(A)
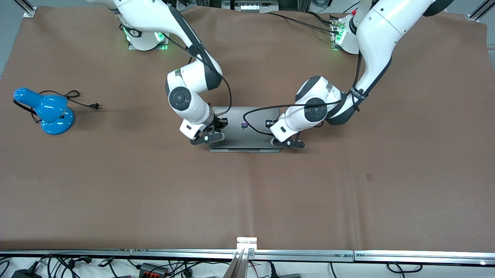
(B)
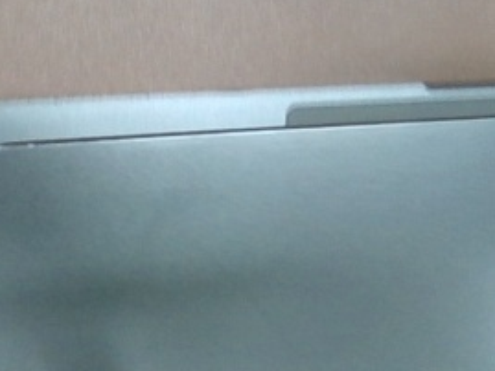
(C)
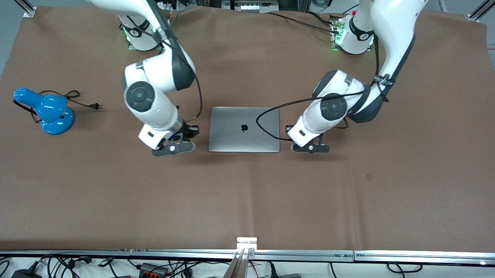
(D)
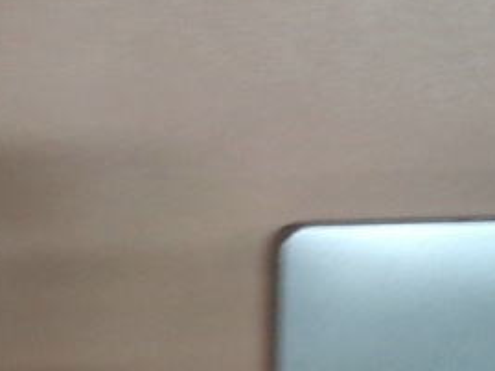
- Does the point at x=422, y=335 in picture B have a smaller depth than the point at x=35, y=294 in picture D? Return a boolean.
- true
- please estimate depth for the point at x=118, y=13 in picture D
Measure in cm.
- about 24.9 cm
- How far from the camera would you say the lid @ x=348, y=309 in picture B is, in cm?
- about 21.1 cm
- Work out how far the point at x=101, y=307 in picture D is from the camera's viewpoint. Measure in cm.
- about 26.5 cm
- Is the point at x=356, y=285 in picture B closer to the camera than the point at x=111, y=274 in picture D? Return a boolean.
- true
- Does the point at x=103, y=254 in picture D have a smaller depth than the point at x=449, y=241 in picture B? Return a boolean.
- false
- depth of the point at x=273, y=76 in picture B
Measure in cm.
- about 19.1 cm
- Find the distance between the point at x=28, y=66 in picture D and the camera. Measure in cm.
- about 24.6 cm
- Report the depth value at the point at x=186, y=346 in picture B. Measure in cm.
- about 19.4 cm
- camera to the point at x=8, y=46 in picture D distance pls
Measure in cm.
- about 24.4 cm
